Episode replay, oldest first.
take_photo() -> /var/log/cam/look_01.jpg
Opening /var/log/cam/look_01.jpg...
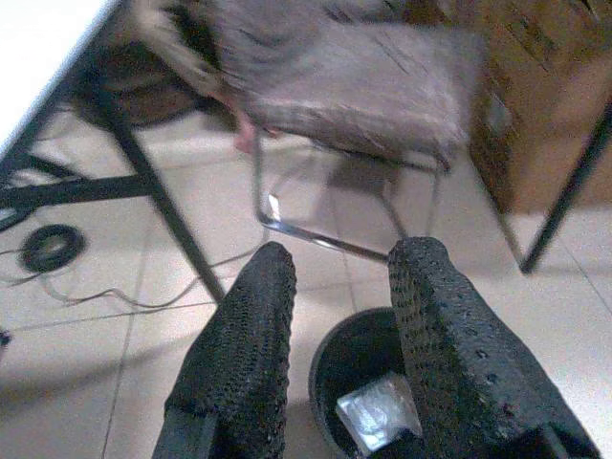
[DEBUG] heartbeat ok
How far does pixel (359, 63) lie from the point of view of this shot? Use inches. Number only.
31.6

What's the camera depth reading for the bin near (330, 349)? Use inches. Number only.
24.5

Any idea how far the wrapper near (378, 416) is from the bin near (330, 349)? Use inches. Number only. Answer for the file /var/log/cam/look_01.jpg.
6.9

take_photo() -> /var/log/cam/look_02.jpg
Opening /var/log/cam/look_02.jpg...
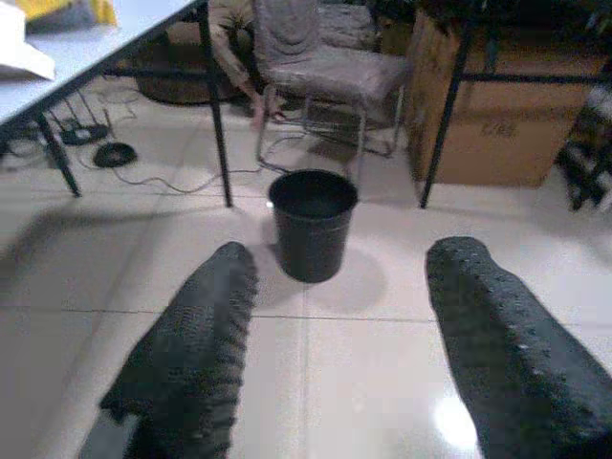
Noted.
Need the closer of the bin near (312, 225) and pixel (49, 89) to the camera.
pixel (49, 89)

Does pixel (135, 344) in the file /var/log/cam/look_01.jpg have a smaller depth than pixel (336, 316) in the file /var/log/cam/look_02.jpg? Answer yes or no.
yes

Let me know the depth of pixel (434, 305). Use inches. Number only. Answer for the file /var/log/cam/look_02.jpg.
3.6

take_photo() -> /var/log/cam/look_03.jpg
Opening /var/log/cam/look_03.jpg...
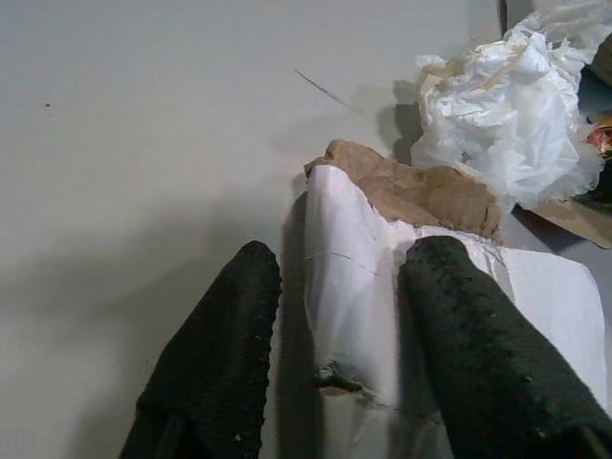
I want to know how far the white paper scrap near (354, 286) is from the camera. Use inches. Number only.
3.5

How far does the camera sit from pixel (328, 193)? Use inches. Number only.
4.1

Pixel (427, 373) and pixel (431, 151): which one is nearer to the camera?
pixel (427, 373)

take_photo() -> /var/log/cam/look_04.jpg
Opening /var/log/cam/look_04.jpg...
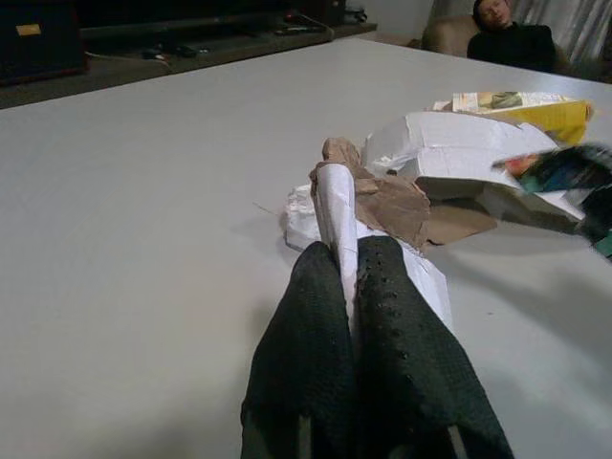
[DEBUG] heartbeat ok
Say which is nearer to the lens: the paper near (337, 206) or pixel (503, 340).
paper near (337, 206)

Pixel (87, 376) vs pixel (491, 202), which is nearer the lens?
pixel (87, 376)

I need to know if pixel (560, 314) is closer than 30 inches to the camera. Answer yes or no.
yes

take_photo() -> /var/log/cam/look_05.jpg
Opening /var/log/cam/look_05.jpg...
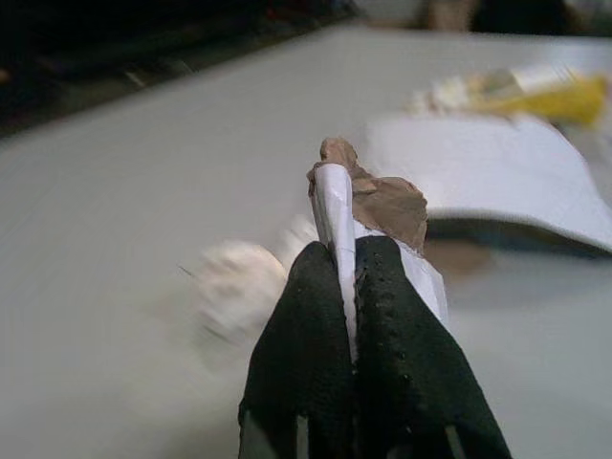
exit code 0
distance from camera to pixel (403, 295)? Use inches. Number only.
2.7

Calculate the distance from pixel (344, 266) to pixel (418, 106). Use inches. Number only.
17.9

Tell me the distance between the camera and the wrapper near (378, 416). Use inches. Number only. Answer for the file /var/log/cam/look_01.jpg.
27.0

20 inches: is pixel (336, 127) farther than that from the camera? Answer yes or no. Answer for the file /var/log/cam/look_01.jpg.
yes

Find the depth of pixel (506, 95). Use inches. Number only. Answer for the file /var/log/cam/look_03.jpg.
5.3

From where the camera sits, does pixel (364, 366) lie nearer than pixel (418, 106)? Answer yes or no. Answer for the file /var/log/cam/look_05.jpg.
yes

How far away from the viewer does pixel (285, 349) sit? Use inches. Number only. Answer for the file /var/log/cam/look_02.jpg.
38.5

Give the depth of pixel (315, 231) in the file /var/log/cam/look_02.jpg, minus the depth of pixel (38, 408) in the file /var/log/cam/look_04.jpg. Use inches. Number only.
31.1

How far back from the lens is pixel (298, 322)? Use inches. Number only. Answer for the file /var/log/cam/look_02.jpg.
40.7

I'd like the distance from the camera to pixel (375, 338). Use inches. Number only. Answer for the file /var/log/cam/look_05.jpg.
2.4

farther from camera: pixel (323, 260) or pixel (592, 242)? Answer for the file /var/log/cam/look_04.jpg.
pixel (592, 242)

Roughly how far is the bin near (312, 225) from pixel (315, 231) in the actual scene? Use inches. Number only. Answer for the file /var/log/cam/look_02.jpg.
1.0

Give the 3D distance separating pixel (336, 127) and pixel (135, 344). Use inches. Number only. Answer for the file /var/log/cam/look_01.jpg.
26.1

